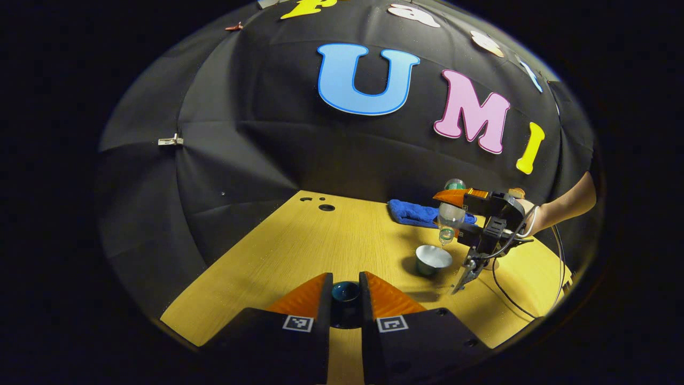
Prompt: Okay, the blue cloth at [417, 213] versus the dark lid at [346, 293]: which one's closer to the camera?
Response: the dark lid

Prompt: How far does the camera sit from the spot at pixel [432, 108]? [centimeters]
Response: 43.3 centimeters

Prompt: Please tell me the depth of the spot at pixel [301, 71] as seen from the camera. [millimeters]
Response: 405 millimeters

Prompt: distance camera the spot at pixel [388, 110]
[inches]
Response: 17.9 inches

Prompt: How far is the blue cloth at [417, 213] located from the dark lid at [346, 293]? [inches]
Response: 19.9 inches

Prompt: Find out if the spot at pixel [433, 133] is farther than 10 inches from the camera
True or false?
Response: true

